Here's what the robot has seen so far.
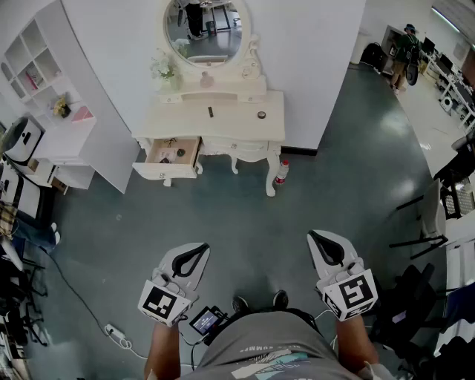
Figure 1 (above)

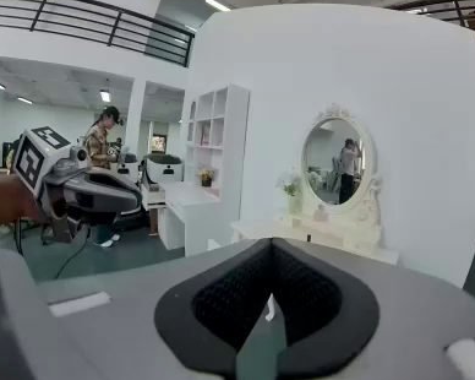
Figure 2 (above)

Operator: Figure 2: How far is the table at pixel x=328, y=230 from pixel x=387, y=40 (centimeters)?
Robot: around 127 cm
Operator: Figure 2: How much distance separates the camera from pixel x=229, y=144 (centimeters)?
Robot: around 179 cm
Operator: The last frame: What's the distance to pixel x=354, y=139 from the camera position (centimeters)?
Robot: around 96 cm
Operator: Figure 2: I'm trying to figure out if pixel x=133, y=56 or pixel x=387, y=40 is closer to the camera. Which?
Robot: pixel x=387, y=40
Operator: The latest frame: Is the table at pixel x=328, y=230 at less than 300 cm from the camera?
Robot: yes
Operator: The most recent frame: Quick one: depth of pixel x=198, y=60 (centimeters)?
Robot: around 281 cm
